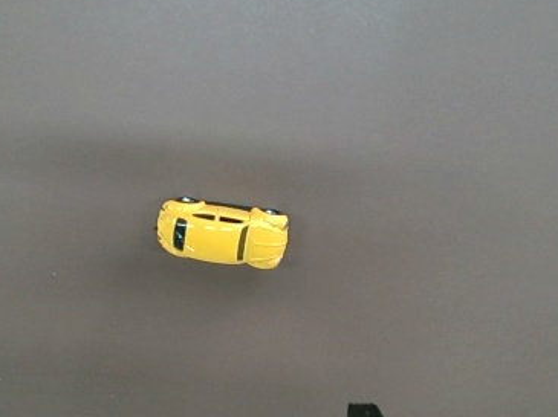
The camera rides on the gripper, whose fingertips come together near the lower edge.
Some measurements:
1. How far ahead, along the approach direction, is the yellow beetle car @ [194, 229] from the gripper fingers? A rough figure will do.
30 centimeters more.
